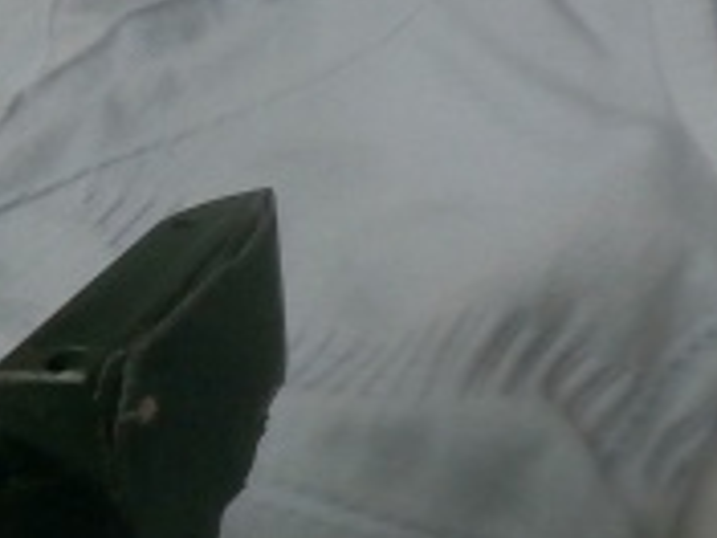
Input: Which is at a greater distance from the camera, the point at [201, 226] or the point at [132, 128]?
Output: The point at [132, 128]
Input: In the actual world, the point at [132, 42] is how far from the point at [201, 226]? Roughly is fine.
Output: Approximately 19 centimeters
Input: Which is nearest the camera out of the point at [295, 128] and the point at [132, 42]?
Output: The point at [295, 128]
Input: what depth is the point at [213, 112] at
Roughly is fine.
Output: Approximately 24 centimeters
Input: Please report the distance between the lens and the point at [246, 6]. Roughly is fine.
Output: Approximately 26 centimeters
